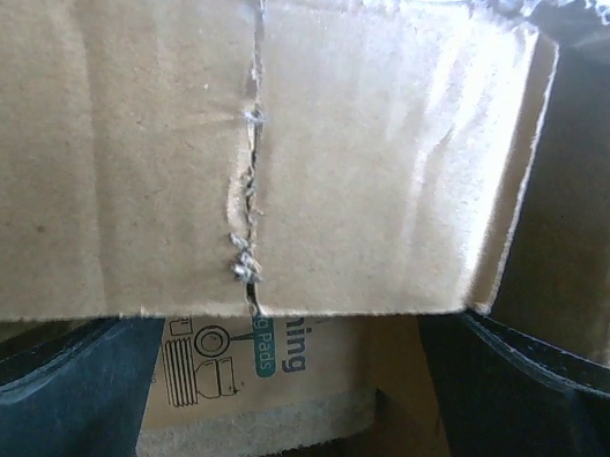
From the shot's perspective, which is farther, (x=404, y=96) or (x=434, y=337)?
(x=434, y=337)

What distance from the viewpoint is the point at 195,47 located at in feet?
0.237

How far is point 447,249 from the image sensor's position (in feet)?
0.306

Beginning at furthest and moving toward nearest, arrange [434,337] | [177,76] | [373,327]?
[373,327] → [434,337] → [177,76]

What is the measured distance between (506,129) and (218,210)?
0.057 m

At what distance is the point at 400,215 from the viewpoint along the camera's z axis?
88 mm

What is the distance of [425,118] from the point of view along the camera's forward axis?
0.083 m

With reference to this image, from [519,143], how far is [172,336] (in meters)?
0.136

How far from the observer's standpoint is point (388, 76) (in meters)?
0.079

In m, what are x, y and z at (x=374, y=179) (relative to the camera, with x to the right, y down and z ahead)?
(0.013, -0.009, 0.085)

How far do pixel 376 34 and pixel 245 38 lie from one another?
0.072 ft

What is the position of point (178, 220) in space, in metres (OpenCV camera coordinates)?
(-0.023, -0.001, 0.080)

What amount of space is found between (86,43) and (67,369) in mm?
59

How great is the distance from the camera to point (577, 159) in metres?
0.101

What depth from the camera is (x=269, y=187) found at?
3.21 inches

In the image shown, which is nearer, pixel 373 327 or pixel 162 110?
pixel 162 110

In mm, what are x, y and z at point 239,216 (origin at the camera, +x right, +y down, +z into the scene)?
(-12, -2, 82)

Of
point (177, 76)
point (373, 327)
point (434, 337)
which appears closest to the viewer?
point (177, 76)

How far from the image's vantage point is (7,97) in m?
0.070

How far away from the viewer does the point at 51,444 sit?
7.9 cm

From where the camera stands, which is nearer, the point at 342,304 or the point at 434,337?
the point at 342,304

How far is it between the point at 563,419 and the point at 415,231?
4.0cm
